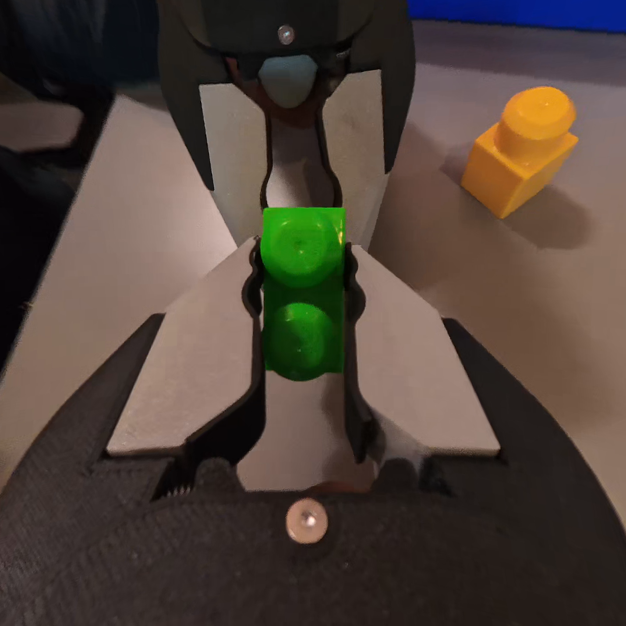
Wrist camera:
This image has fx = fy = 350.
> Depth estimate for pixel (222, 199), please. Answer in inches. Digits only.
5.8
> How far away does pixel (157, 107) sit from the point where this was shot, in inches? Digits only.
10.3
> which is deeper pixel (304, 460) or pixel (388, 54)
pixel (304, 460)
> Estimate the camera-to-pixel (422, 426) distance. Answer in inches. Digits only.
2.7
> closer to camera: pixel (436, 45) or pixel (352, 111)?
pixel (352, 111)
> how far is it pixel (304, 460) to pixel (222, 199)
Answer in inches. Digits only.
5.1
